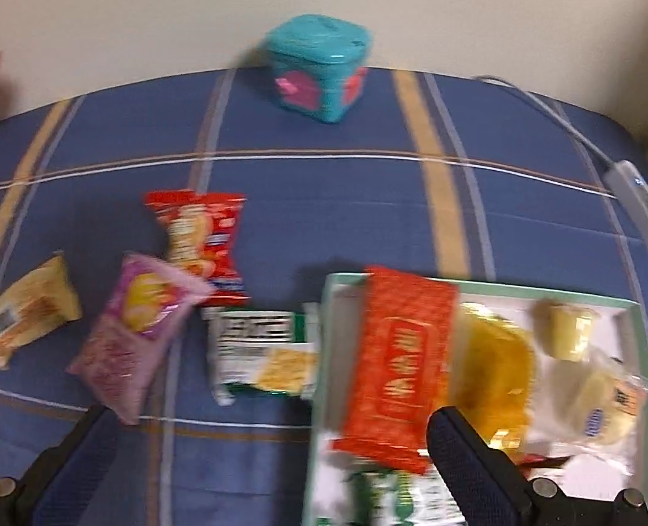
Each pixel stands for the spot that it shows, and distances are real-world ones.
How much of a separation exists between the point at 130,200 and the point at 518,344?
1.043 ft

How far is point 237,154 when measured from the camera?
0.318m

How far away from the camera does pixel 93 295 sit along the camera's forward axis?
0.246 m

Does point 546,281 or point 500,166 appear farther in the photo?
point 500,166

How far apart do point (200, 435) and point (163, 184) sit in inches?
8.31

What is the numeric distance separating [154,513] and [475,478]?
0.680 feet

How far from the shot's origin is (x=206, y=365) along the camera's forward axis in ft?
0.754

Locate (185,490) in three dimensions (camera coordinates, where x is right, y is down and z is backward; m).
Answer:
(-0.083, 0.142, -0.189)

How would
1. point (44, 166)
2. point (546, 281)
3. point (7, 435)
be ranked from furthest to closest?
point (44, 166), point (546, 281), point (7, 435)

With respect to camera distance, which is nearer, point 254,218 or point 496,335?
point 496,335

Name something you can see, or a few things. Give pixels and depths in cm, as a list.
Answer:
- blue plaid cloth [324,128]: 34.0 cm
- shallow green-rimmed tray [327,297]: 22.7 cm

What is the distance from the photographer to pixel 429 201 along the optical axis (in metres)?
0.304

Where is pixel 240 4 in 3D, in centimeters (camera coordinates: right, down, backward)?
(-7.6, -28.1, -32.2)

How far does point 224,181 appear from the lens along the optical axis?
0.301 m

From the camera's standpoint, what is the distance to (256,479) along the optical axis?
197 mm

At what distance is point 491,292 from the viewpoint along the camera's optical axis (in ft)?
0.806

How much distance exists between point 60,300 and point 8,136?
13.18 inches

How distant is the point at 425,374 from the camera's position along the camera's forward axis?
0.660 ft
